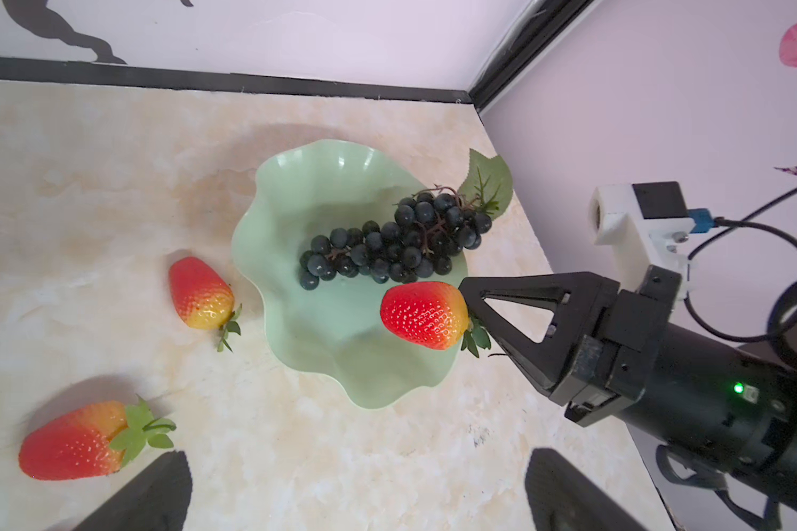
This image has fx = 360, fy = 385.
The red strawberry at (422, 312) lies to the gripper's right.
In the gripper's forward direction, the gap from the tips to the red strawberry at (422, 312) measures 12.6 cm.
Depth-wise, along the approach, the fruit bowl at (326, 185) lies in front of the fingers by 28.3 cm.
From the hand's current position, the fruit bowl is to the left.
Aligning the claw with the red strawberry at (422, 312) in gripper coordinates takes 4.4 cm right and 3.5 cm down.
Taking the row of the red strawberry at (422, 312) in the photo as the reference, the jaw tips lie below it.
